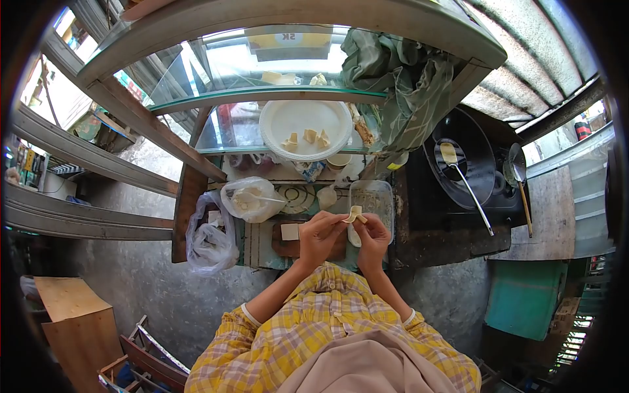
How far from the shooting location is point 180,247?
0.46m

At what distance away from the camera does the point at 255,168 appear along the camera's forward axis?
0.60 meters

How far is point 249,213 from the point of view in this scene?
494mm

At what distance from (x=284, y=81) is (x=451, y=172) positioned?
24.52 inches

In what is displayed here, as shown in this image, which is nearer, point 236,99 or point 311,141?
point 311,141

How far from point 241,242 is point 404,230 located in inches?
21.61

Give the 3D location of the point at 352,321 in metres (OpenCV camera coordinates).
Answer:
(0.055, 0.191, 0.253)

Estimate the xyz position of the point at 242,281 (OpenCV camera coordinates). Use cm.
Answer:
(-52.1, 62.8, 127.9)

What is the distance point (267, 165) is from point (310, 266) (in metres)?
0.35

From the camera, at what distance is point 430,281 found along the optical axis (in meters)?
1.37

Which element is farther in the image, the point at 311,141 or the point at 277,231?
the point at 277,231

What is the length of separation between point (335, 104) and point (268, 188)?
0.27m

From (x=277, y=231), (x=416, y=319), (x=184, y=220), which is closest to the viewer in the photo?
(x=416, y=319)

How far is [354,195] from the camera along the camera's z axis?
2.177ft

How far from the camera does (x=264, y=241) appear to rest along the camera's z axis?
0.61 m

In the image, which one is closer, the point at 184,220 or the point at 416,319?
the point at 416,319

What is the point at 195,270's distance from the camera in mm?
435

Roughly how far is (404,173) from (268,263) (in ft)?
1.86

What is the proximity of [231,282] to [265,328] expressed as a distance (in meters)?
1.26

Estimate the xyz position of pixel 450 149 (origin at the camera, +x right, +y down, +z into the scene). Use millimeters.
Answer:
(492, -159, 596)

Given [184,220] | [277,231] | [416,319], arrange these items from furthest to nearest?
[277,231] > [184,220] > [416,319]

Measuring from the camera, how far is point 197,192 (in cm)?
55.7

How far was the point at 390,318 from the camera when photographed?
0.26m
